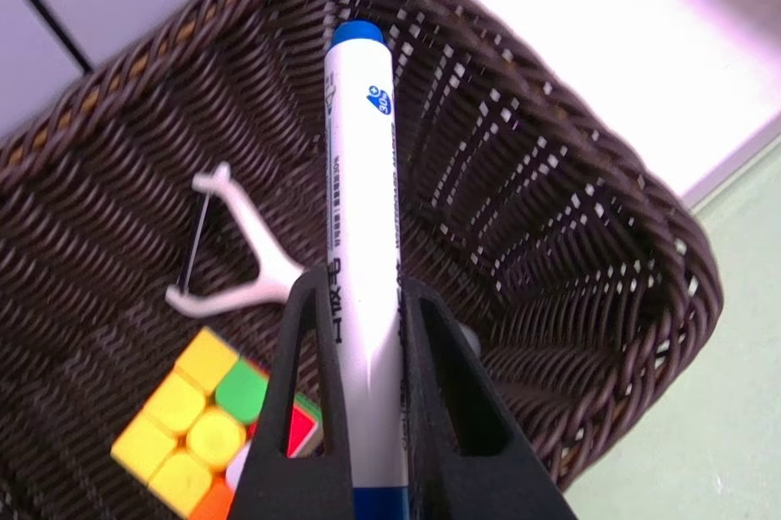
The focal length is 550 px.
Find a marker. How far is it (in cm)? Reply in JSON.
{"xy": [360, 113], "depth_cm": 11.4}
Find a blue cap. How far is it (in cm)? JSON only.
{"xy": [360, 32], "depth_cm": 11.9}
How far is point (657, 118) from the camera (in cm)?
28.3
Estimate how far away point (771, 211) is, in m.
0.27
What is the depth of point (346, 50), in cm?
11.7
